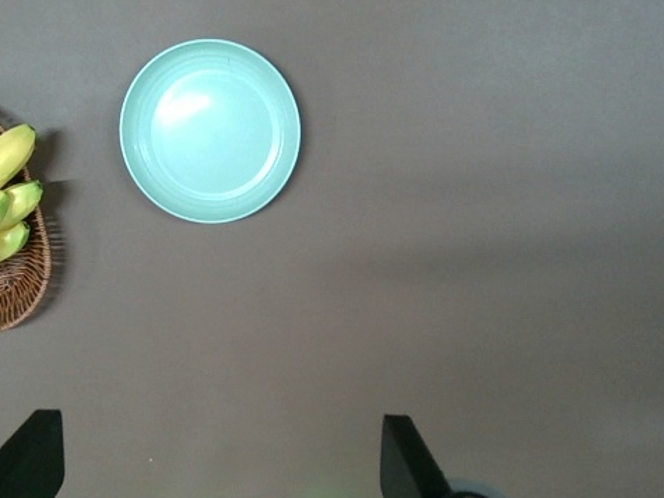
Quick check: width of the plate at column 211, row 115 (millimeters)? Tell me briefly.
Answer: About 197 mm across.
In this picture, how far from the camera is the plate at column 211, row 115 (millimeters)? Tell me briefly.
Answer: Approximately 609 mm.
